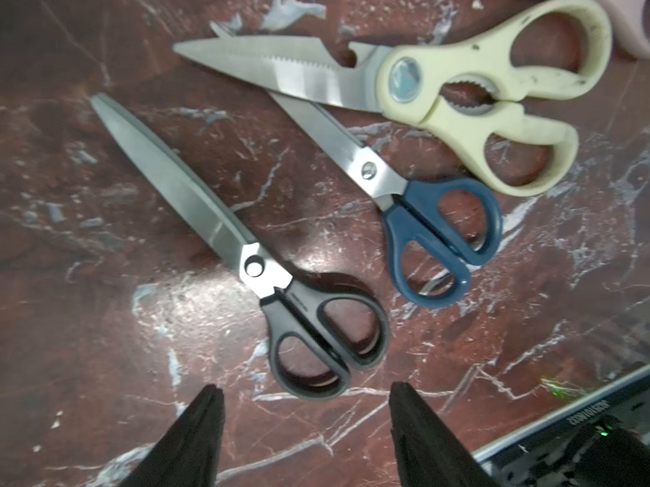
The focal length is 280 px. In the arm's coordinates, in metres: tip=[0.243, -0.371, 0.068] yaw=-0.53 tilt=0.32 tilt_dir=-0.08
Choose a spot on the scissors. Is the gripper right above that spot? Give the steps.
Scissors: at (294, 304)
Spot straight below the gripper: (280, 316)
Offset right in the image ≈ 0.007 m
Offset up in the image ≈ 0.005 m
Image right, in the arm's axes = (cos(yaw), sin(yaw)) = (cos(-0.53), sin(-0.53)) = (0.863, -0.506)
Image up, in the arm's axes = (-sin(yaw), cos(yaw)) = (0.506, 0.863)
Move = offset right * image right + offset up * image up = 0.007 * (0.863, -0.506) + 0.005 * (0.506, 0.863) = (0.009, 0.001) m
Goal = tip + move = (0.243, -0.371) + (0.009, 0.001) = (0.252, -0.370) m
Length of the move = sqrt(0.009^2 + 0.001^2) = 0.009 m
Lined up (within 0.02 m)? 0.009 < 0.02, so yes
